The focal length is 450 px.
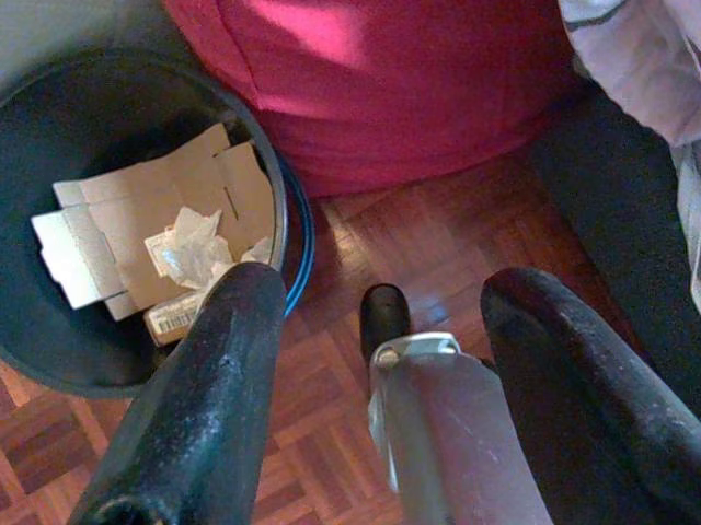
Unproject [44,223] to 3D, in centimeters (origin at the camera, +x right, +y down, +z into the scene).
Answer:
(-30.8, -3.9, 44.5)

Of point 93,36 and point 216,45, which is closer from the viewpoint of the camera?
point 216,45

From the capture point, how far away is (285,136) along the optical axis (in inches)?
16.80

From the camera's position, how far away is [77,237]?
46.7 centimetres

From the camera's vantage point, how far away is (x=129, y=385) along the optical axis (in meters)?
0.397

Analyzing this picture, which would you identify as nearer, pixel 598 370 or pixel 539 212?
pixel 598 370

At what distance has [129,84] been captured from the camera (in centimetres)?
41.7

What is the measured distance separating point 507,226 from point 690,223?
0.874ft

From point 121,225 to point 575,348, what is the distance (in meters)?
0.520

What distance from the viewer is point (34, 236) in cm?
44.2

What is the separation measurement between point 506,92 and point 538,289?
0.391m

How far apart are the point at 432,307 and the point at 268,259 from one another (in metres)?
0.288

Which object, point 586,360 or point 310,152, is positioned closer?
point 586,360

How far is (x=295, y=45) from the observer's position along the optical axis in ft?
0.994

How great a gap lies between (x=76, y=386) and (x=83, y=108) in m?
0.261

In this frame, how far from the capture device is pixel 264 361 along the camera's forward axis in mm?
77

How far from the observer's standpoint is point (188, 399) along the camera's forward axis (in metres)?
0.058

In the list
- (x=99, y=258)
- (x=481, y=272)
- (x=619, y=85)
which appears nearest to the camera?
(x=619, y=85)

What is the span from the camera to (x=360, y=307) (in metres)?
0.639

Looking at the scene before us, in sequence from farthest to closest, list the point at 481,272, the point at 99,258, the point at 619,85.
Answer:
the point at 481,272, the point at 99,258, the point at 619,85

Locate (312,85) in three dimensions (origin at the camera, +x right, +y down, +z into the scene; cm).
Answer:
(-3.0, -14.0, 35.1)

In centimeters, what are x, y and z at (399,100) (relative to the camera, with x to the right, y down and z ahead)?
(4.3, -14.3, 38.9)

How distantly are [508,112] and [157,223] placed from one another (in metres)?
0.408
